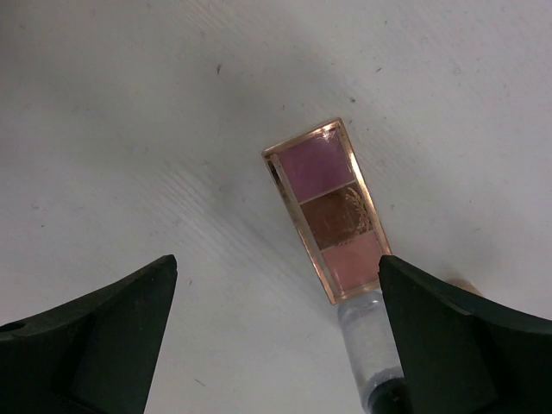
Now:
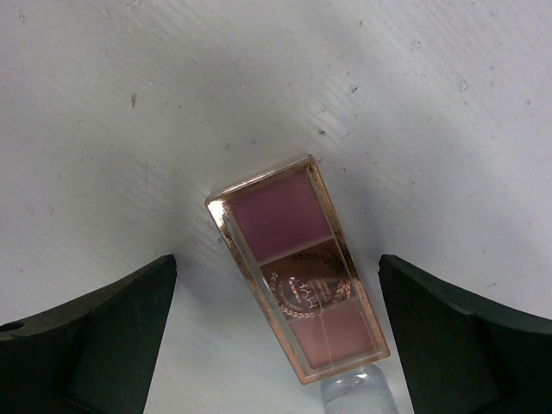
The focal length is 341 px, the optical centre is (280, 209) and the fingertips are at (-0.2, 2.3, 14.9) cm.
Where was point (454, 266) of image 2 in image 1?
[447, 212]
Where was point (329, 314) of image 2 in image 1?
[353, 244]
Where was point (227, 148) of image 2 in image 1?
[282, 109]
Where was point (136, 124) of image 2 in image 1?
[218, 87]
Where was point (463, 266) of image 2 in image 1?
[453, 212]
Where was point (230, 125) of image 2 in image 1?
[286, 92]
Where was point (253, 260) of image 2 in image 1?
[295, 199]
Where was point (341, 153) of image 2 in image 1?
[366, 116]
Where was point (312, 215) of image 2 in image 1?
[340, 165]
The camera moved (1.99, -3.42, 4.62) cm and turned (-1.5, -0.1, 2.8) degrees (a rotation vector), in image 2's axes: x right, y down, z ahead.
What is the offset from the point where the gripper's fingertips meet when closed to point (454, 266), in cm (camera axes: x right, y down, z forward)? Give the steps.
Match in image 1: (447, 212)
Lens distortion: small
With the camera's turn undone = (447, 212) rotated by (1.5, 0.1, -2.8) degrees = (448, 195)
Parallax in y = 195 − 266 = -71 px
Pixels from centre = 195 − 209 = -14 px
Depth = (focal length × move down − pixels from centre × move ahead) / parallax = (341 × (-3.42) − (-14) × 4.62) / (-71) = (-1166.22 − (-64.68)) / (-71) = -1101.54 / (-71) = 15.5 cm
Right of the camera ≈ 8.0 cm
Down from the camera ≈ 2.7 cm
From the fingertips = (right, down, depth) − fingertips = (8.0, 2.7, 15.5) − (-0.2, 2.3, 14.9) = (8.2, 0.4, 0.6) cm
Between the fingers? no
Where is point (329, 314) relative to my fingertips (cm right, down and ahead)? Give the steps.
Match in image 1: (353, 244)
Lens distortion: small
With the camera's turn undone = (353, 244) rotated by (1.5, 0.1, -2.8) degrees = (355, 231)
Parallax in y = 231 − 314 = -83 px
Pixels from centre = 231 − 209 = 22 px
Depth = (focal length × move down − pixels from centre × move ahead) / parallax = (341 × (-3.42) − 22 × 4.62) / (-83) = (-1166.22 − 101.64) / (-83) = -1267.86 / (-83) = 15.3 cm
Right of the camera = (x − centre x) × depth / focal length = (329 − 280) × 15.3 / 341 = 2.2 cm
Down from the camera = (y − centre y) × depth / focal length = (314 − 209) × 15.3 / 341 = 4.7 cm
From the fingertips = (right, down, depth) − fingertips = (2.2, 4.7, 15.3) − (-0.2, 2.3, 14.9) = (2.4, 2.4, 0.4) cm
Between the fingers? no
